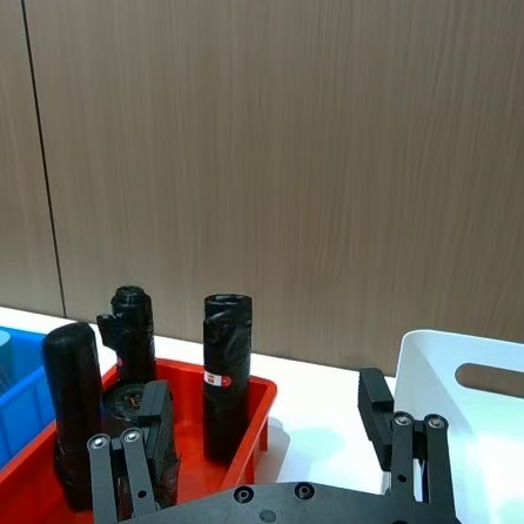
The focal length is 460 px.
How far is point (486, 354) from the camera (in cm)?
46.6
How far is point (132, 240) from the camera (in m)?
0.67
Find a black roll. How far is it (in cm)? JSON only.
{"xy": [228, 314], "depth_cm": 41.9}
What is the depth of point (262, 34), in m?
0.53
